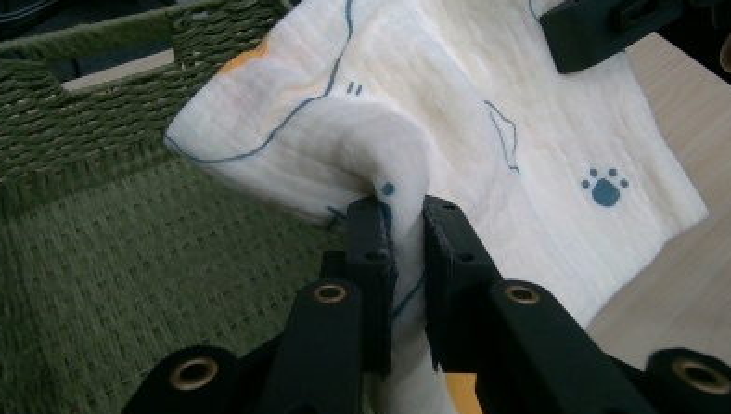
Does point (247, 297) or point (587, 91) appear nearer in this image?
point (587, 91)

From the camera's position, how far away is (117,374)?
0.267 m

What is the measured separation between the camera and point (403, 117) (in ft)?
0.363

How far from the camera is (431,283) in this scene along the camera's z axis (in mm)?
90

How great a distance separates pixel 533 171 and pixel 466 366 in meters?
0.096

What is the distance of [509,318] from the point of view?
0.210ft

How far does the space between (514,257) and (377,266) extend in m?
0.075

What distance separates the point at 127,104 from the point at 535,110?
31.1cm

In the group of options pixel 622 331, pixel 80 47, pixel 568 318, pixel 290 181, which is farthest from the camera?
pixel 622 331

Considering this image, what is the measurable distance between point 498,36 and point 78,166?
34.9cm

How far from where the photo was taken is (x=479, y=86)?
15.3 cm

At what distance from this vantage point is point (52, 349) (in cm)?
27.2

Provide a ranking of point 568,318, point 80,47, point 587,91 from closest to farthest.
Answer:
point 568,318
point 587,91
point 80,47

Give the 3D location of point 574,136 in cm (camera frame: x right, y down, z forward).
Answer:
(8.5, -2.9, 16.3)

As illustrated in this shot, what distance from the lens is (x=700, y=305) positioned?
0.346 metres

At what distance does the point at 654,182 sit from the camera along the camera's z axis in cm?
16.6

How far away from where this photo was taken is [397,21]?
13.8 centimetres

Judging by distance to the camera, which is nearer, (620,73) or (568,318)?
(568,318)

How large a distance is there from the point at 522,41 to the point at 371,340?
0.131 meters

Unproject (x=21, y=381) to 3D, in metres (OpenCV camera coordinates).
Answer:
(-0.201, 0.102, 0.235)

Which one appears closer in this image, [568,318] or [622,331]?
[568,318]

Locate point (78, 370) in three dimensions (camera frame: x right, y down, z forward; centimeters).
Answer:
(-19.0, 10.9, 26.6)

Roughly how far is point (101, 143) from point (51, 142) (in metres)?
0.034
